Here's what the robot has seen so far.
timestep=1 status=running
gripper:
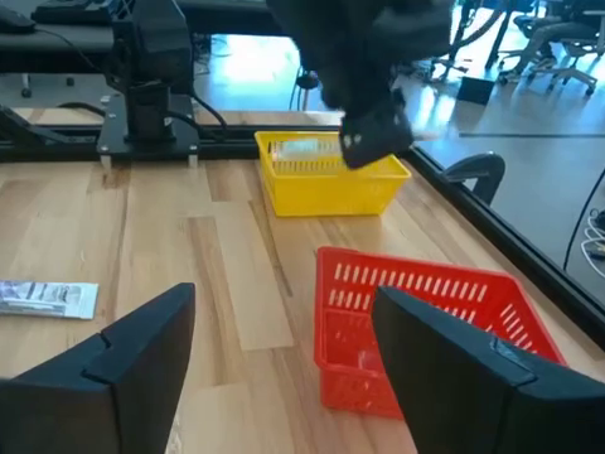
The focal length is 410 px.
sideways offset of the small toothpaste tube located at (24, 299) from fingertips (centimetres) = left by 18
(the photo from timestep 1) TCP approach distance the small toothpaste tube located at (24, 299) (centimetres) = 17
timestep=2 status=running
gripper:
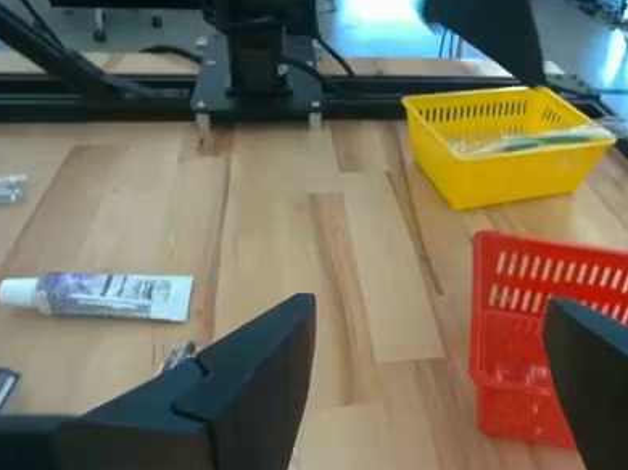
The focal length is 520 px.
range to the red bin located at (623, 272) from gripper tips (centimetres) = 24
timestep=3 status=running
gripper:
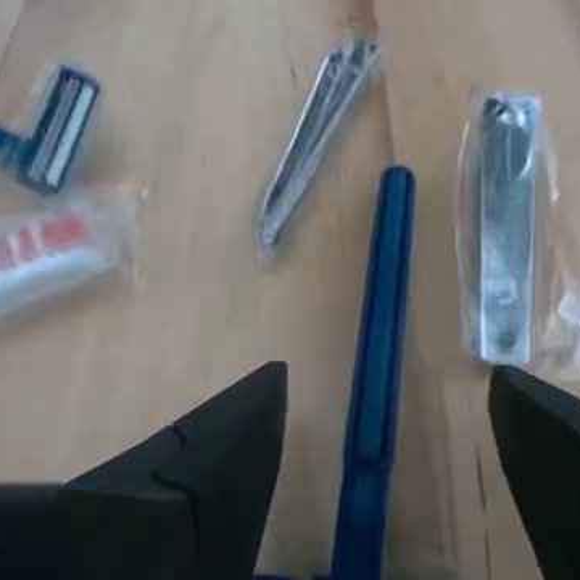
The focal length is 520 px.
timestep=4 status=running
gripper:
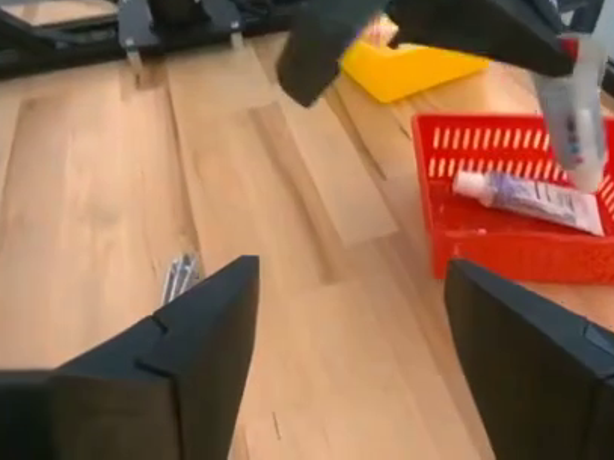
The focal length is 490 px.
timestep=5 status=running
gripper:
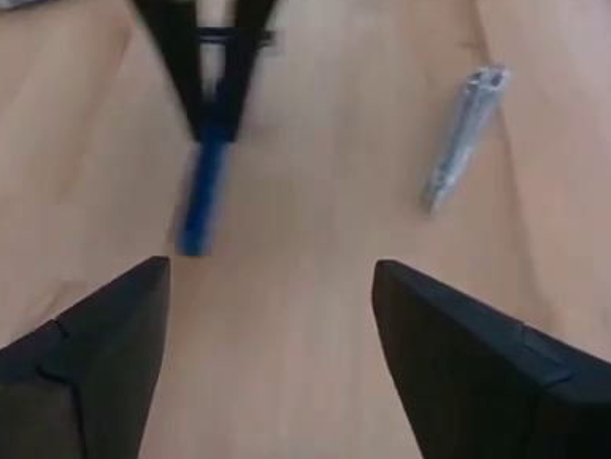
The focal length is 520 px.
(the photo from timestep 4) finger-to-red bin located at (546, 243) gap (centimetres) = 20
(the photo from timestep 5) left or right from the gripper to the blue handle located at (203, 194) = left
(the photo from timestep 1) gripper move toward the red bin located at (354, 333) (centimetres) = right by 7, down by 13, forward by 18
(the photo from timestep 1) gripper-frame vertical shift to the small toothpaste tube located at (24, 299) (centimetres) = down by 10
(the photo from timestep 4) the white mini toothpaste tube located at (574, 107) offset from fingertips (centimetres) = right by 11, up by 1, forward by 13
